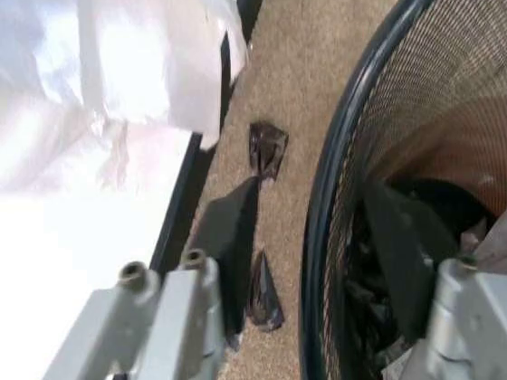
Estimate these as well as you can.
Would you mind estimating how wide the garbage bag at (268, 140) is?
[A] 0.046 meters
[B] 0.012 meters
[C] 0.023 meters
[A]

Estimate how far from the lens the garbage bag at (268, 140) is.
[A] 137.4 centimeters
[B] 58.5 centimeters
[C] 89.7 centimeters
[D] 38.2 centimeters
[D]

